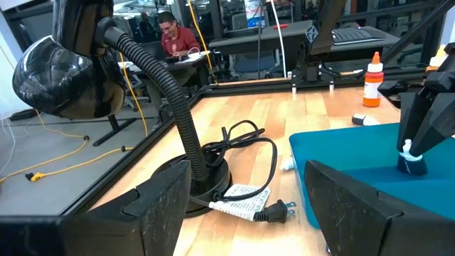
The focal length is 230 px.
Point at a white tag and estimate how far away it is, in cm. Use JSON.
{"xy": [242, 209], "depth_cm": 27.7}
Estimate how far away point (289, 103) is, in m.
0.634
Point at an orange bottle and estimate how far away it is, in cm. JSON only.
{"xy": [375, 75], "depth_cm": 50.3}
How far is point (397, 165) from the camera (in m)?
0.330
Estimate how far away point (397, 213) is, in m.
0.060
